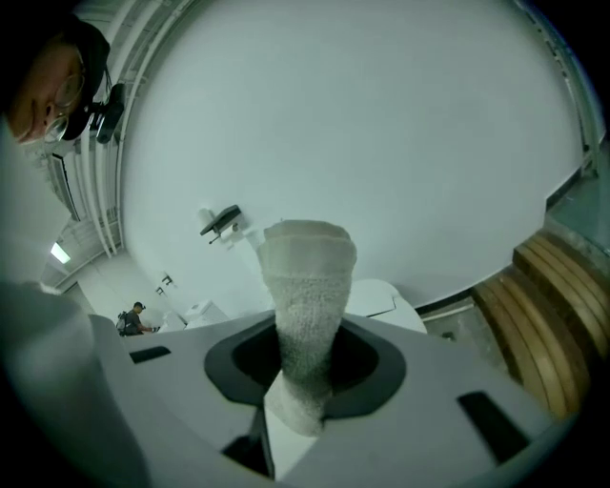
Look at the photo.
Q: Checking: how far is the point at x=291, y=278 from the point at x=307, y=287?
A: 1 cm
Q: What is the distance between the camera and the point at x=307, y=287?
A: 7 cm
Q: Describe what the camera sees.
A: A pale, fuzzy-textured object with a smooth, rounded top sticks up in the center, in front of a black-edged opening in a light gray part. Behind it is a big plain white surface, with curved wooden slats on the right. A person's face with glasses and head-mounted gear shows at top left, and another person is farther back at lower left.
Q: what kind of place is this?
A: Indoor room with white walls
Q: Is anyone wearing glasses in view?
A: Yes, the person at top left.
